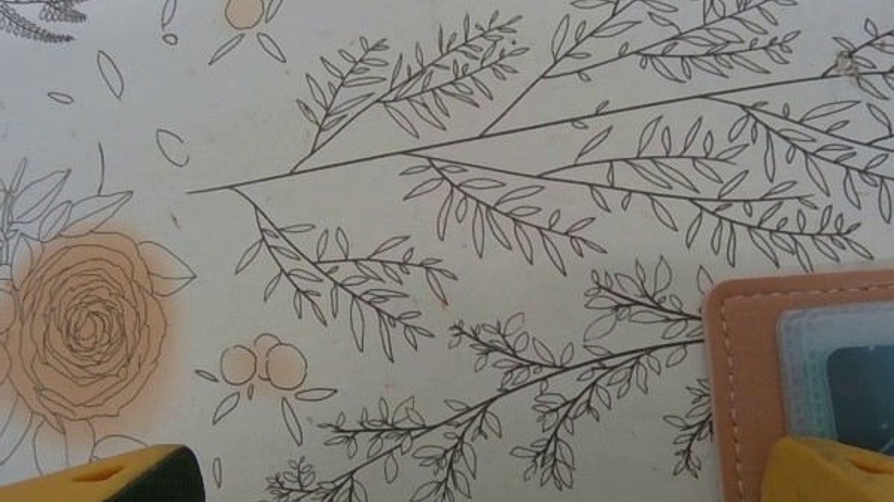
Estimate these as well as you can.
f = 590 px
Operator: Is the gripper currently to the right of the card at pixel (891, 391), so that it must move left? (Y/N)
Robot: N
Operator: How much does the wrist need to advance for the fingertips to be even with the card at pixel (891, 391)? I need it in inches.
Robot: 0.3
